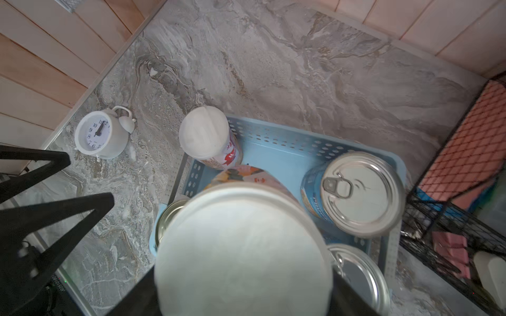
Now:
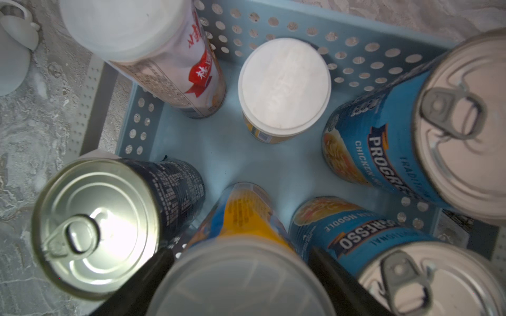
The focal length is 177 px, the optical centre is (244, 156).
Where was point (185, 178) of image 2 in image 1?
hidden
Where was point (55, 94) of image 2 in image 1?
[141, 158]
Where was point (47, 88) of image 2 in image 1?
[136, 154]
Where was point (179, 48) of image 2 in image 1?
[223, 151]
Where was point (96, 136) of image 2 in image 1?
[176, 188]
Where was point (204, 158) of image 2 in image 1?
hidden
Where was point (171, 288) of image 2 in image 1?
moved
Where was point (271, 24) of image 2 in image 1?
[266, 131]
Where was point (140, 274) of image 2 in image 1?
on the gripper
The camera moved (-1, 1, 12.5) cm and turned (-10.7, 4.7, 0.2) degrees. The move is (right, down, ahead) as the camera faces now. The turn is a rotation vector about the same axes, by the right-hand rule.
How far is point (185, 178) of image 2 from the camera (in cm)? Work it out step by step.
Match in image 1: hidden, so can't triangulate
Depth ≈ 15.8 cm
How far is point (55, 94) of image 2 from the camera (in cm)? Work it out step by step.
Match in image 1: (141, 158)
Lens distortion: small
Without the rotation = (141, 158) rotated by (10.7, -4.7, -0.2) degrees = (119, 124)
Shift in x = 119 - 55 = 64 px
Pixels from centre = 119 - 244 = -125 px
Depth = (focal length · move right - pixels from centre · move ahead) / shift = (177 · (-1) - (-125) · 12.5) / 64 = (-177 - (-1562.5)) / 64 = 1385.5 / 64 = 21.6 cm
